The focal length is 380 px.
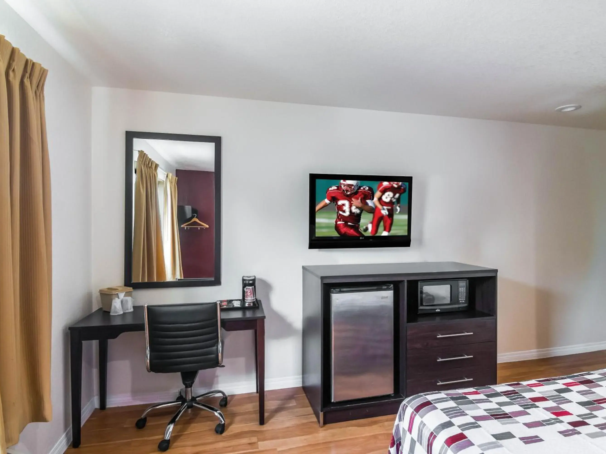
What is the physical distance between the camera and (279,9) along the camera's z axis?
1.86 m

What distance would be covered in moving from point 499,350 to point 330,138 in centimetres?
277

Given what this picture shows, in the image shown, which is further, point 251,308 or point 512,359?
point 512,359

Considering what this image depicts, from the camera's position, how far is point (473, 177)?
3731 millimetres

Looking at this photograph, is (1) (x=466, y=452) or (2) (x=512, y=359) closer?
(1) (x=466, y=452)

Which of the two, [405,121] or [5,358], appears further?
[405,121]

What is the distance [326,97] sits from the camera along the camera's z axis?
3.13 meters

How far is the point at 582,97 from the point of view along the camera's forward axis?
305 centimetres

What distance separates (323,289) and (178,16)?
6.25ft

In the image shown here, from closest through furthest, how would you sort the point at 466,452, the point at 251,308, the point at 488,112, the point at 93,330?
the point at 466,452 → the point at 93,330 → the point at 251,308 → the point at 488,112

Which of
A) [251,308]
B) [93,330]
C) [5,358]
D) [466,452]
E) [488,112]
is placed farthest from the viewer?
[488,112]

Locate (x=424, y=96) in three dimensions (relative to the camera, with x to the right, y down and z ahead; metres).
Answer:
(1.01, -1.08, 3.08)

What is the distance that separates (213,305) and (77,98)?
1726mm

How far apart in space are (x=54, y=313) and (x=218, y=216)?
1.30m

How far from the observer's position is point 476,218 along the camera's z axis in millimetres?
3747

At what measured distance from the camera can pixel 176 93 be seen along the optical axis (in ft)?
10.2

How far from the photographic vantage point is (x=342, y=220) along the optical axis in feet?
10.9

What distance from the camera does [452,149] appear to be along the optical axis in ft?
12.1

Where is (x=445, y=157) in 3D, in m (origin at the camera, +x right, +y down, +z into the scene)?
(1.40, -0.69, 3.66)

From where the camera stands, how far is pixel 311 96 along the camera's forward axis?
312 cm

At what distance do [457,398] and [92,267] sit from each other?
2.71 metres

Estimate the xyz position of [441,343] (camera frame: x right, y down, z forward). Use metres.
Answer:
(1.07, 0.90, 2.89)

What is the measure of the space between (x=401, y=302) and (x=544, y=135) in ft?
8.55
